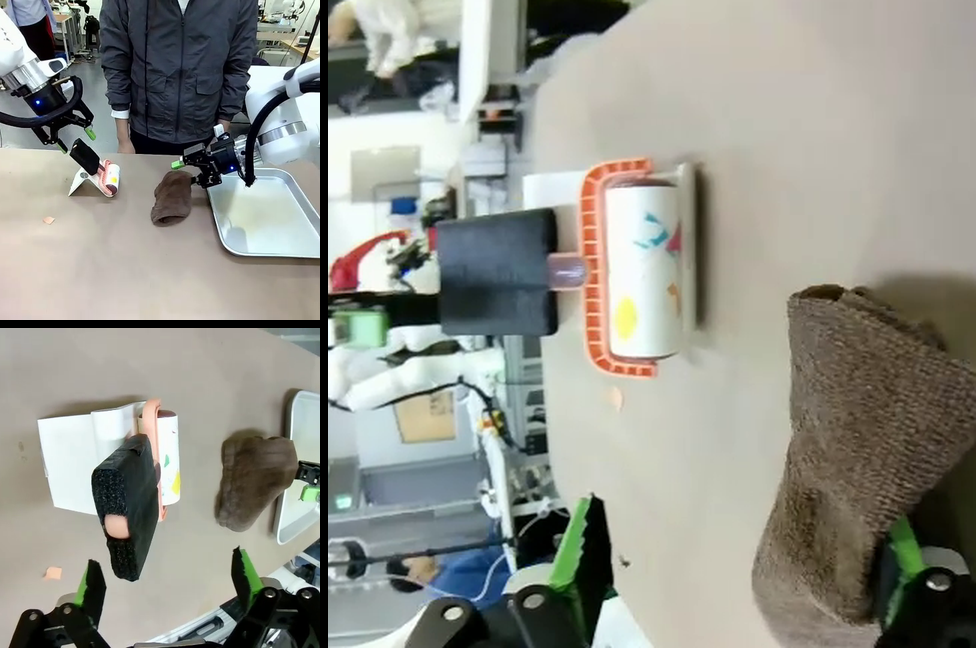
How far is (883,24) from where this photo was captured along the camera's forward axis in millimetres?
182

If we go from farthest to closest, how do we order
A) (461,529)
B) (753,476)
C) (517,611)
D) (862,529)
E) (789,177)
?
(461,529)
(753,476)
(789,177)
(862,529)
(517,611)

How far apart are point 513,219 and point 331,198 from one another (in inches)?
220.20

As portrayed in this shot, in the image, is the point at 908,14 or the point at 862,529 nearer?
the point at 862,529

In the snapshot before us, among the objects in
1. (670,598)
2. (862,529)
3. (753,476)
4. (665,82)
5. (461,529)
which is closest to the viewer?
(862,529)

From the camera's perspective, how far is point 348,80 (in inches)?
181.23

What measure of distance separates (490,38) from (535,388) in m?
1.294

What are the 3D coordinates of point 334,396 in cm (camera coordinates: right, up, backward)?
(-113.3, -24.9, -172.6)

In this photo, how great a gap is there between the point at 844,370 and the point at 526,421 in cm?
202.4

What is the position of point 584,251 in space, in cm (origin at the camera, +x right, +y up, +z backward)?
(-4.0, 4.3, -32.1)

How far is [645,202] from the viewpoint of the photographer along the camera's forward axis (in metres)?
0.299

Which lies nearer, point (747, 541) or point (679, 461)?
point (747, 541)

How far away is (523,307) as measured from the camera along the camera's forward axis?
0.326 metres

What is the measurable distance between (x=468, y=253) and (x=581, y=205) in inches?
3.00

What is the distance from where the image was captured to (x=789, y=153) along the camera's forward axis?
0.249m

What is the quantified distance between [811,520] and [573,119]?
0.490m

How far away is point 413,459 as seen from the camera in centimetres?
523.5

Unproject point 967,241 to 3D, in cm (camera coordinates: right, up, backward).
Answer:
(10.8, 2.9, -16.5)

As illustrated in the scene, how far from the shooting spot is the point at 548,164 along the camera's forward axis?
0.651 meters

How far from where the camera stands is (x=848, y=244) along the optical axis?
0.722 ft

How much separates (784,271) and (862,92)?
0.314ft

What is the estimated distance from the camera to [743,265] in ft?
0.969

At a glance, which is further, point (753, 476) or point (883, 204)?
point (753, 476)
